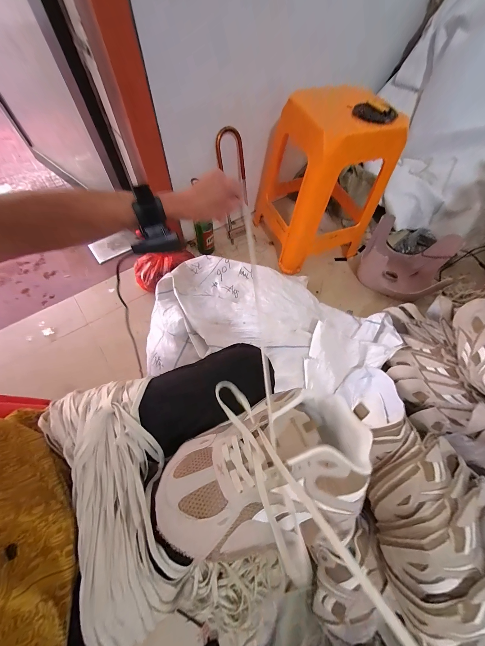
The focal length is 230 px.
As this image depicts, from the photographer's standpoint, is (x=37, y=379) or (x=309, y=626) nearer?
(x=309, y=626)

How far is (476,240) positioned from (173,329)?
1317 millimetres

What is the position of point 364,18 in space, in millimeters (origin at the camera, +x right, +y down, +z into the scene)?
(434, -1082, 816)

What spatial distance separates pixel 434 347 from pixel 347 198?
0.710 metres

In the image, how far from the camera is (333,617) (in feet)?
1.479

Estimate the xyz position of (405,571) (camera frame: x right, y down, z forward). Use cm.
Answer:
(27.7, 42.3, 39.1)

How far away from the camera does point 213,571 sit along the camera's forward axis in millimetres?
508

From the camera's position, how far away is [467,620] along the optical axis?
33.6 centimetres

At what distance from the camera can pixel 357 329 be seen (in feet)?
2.672

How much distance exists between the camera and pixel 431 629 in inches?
13.87

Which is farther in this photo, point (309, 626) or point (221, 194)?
point (309, 626)

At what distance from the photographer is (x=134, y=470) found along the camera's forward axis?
0.303 m

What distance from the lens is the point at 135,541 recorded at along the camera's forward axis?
0.878 feet

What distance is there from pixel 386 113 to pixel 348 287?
21.38 inches

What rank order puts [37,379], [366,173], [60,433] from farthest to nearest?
[366,173] → [37,379] → [60,433]

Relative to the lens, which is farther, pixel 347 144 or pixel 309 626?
pixel 347 144

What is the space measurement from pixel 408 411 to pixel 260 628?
61.4 cm

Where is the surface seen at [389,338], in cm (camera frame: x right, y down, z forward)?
(48.4, 5.3, 75.4)

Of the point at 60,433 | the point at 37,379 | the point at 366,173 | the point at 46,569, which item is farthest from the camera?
the point at 366,173

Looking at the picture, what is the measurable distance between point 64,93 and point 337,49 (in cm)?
95.4

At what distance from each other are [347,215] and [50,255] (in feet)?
4.104

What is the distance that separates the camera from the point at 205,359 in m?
0.384

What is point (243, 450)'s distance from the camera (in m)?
0.284
